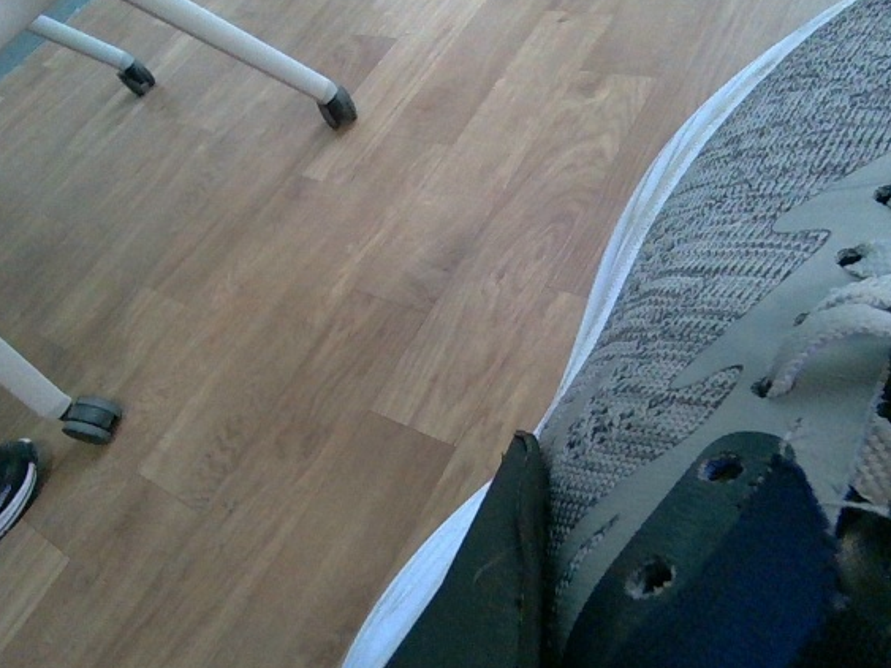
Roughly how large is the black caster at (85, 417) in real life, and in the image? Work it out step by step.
True size ≈ 6.2 cm
Edge pixels: (67, 410), (114, 428)
Size in the image = √((114 - 67)² + (428 - 410)²) = 50 px
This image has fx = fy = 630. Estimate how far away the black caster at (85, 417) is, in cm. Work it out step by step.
Distance = focal length · true size / size in the image = 630 · 6.2 / 50 = 78.1 cm
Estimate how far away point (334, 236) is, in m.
0.83
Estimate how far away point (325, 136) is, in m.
0.96
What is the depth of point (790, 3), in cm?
80.0
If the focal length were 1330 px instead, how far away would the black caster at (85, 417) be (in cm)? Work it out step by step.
Distance = focal length · true size / size in the image = 1330 · 6.2 / 50 = 164.9 cm
